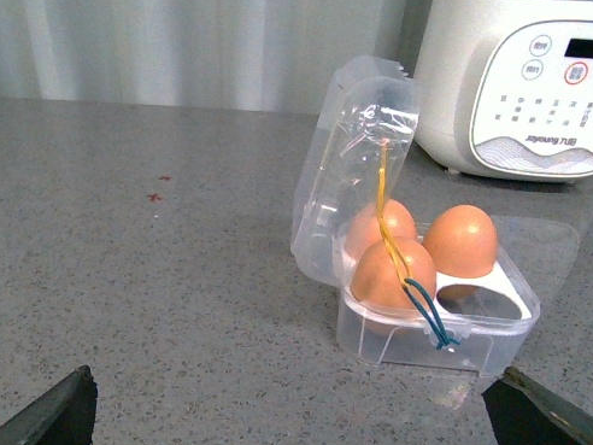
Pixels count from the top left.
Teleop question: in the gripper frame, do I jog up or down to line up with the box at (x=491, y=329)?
down
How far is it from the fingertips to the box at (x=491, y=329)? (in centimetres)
approx 16.6 centimetres
